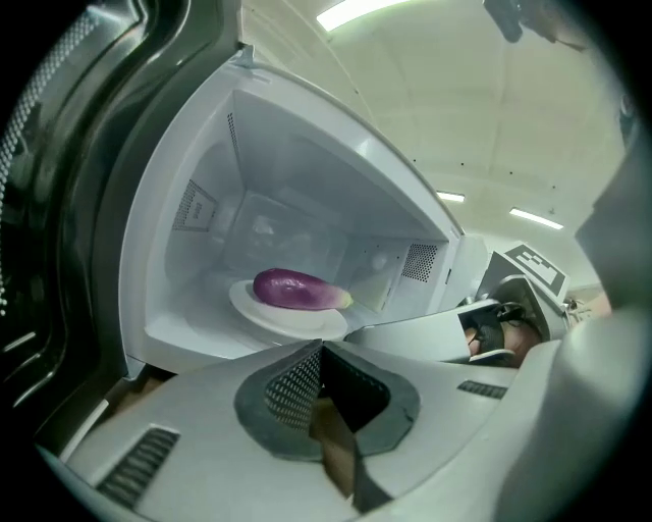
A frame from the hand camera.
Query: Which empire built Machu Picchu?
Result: The Inca Empire
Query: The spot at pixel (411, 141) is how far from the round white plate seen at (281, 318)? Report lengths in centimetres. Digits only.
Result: 379.4
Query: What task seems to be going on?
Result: The gripper seems to be putting food into a microwave or taking it out.
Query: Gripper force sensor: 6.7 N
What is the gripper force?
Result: 6.7 N
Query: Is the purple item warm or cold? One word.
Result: Unknown
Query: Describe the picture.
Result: A wrist camera looks past a pale gripper into an open white microwave, where a purple eggplant-like item rests on a white plate.
